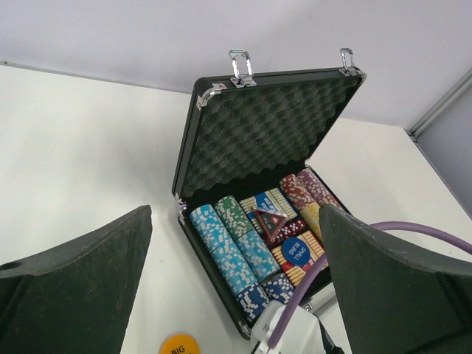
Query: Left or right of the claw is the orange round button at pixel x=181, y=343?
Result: left
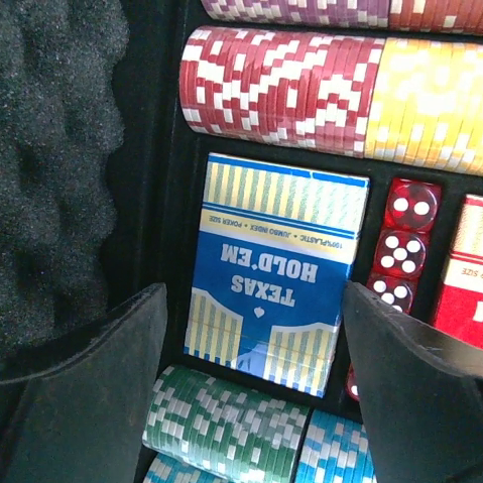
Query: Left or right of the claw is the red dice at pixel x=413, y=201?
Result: right
